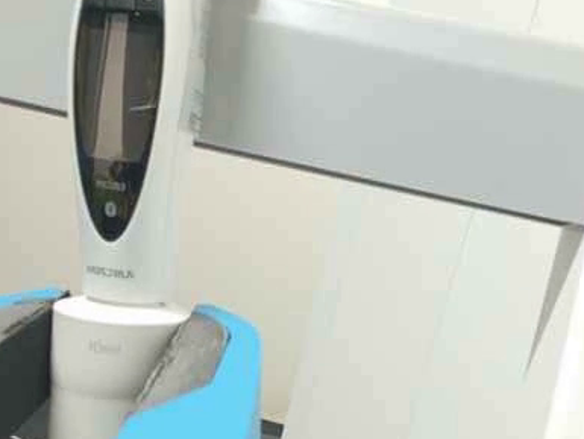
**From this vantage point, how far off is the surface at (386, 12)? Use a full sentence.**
The distance between the lens and the surface at (386, 12) is 19.7 cm.

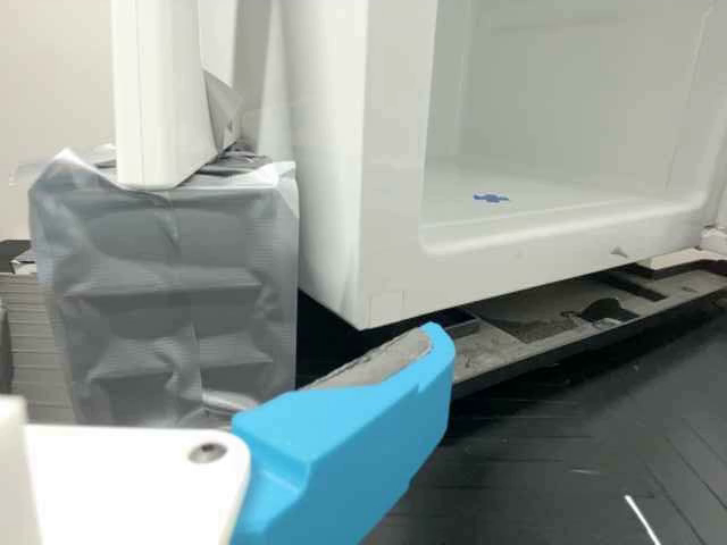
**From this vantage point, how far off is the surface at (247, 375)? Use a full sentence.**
The distance between the lens and the surface at (247, 375) is 22.4 cm.

